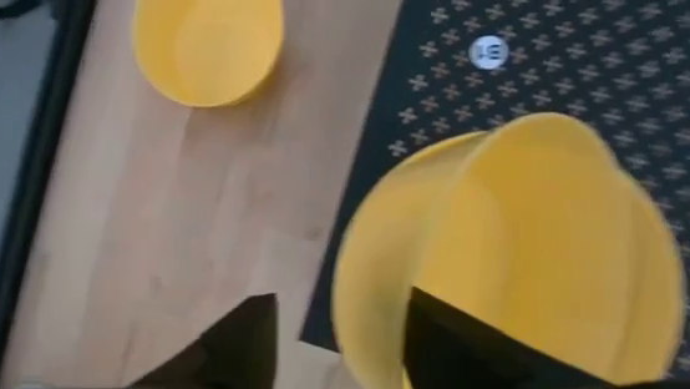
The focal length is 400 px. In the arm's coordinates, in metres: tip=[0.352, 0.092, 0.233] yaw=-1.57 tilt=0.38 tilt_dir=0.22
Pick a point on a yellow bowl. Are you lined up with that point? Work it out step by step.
Yellow bowl: pixel (207, 41)
Where the gripper would land: (332, 270)
Offset right in the image ≈ -0.107 m
Offset up in the image ≈ 0.187 m
Image right, in the arm's axes = (cos(yaw), sin(yaw)) = (cos(-1.57), sin(-1.57)) = (0.001, -1.000)
Image up, in the arm's axes = (-sin(yaw), cos(yaw)) = (1.000, 0.001)
Move = offset right × image right + offset up × image up = -0.107 × (0.001, -1.000) + 0.187 × (1.000, 0.001) = (0.187, 0.107) m
Goal = tip + move = (0.352, 0.092) + (0.187, 0.107) = (0.539, 0.199) m
Length of the move = √(0.187² + 0.107²) = 0.215 m
Lined up (within 0.02 m)? 0.215 ≥ 0.02, so no
